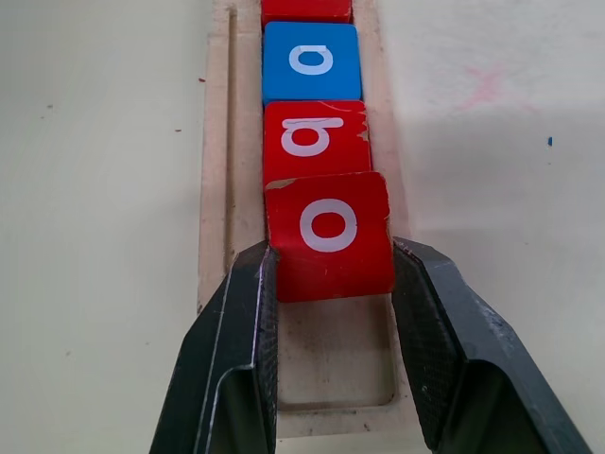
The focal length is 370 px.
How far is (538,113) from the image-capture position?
4.92 inches

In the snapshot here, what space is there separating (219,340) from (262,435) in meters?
0.02

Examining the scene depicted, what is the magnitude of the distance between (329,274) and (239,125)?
0.06 meters

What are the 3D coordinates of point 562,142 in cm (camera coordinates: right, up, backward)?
(8.7, 2.8, -12.1)

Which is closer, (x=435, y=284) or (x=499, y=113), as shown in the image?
(x=435, y=284)

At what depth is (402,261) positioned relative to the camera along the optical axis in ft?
0.28

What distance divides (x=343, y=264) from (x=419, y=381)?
30 mm

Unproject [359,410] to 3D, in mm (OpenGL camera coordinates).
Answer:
(15, -45, -91)

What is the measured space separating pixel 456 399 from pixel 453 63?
11.3 centimetres

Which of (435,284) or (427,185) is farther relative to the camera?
(427,185)

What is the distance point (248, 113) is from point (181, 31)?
4.4cm

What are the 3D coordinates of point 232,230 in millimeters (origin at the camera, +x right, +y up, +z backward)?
(-19, -1, -108)

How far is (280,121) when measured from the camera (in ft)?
0.36

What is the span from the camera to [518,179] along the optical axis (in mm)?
117

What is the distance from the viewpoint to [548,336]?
0.332ft

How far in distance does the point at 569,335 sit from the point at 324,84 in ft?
0.33

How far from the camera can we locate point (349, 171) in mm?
102

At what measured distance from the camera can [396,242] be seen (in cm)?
9.3

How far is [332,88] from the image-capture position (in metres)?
0.12

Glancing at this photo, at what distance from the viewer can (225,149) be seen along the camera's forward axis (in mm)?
114

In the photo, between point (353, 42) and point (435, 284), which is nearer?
point (435, 284)
